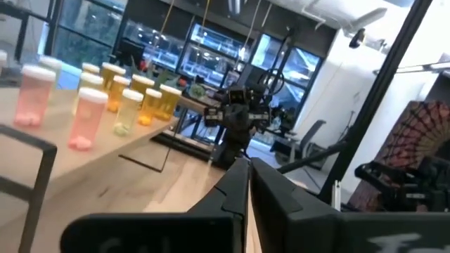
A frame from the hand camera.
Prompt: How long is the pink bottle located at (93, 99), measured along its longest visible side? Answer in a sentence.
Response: I make the pink bottle located at (93, 99) about 6cm.

